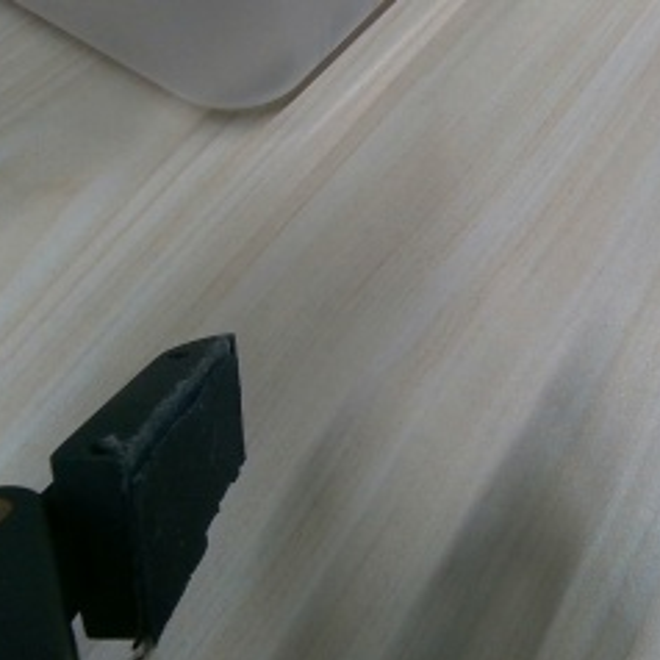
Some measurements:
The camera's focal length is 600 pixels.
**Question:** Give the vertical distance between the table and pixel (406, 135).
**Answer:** Its height is 0.0 centimetres.

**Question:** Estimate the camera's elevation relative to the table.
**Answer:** The camera is at 12.6 centimetres.

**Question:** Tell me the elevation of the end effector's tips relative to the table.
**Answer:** The drop is 2.1 centimetres.

